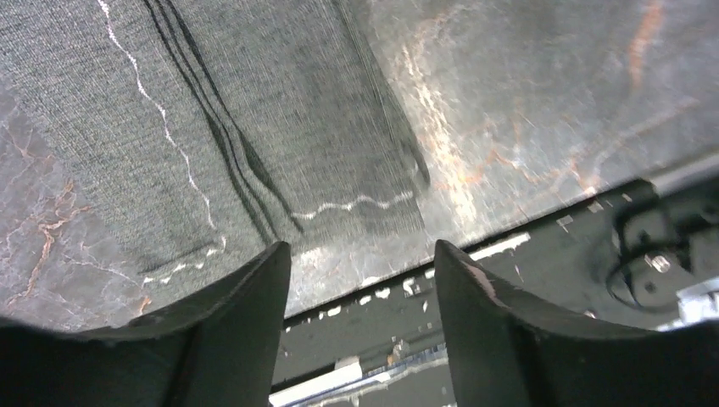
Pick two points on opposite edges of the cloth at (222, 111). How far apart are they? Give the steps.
Real span ≈ 16.8 cm
Edges: (62, 159), (376, 66)
Span in the image = √((376 - 62)² + (159 - 66)²) = 327 px
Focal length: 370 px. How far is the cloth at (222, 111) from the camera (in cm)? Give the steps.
Depth = focal length · real span / span in the image = 370 · 16.8 / 327 = 19.0 cm
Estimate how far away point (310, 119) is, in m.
0.188
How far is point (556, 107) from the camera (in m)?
0.194
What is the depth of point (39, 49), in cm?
16.8
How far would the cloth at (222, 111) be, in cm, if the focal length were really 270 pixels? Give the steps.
Depth = focal length · real span / span in the image = 270 · 16.8 / 327 = 13.9 cm
